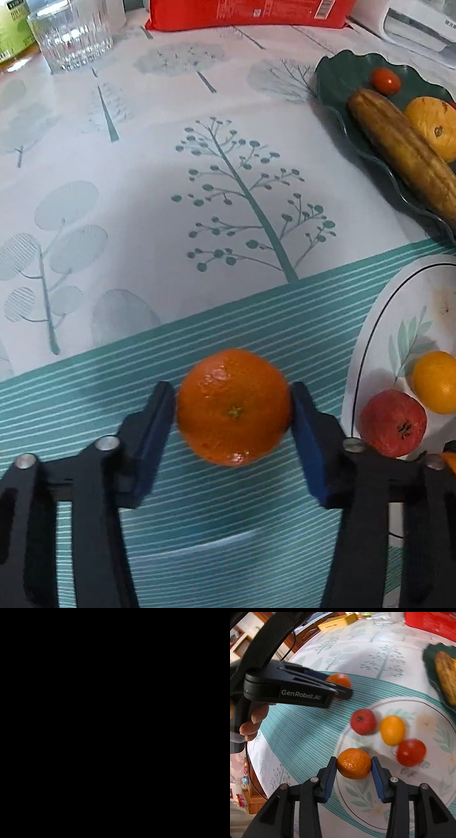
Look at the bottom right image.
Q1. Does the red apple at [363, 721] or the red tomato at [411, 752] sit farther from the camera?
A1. The red apple.

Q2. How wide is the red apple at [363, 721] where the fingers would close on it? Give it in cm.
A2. 3.2 centimetres.

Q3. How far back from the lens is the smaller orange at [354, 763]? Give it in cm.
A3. 10.6 centimetres.

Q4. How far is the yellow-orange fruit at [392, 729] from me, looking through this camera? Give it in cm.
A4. 10.9 centimetres.

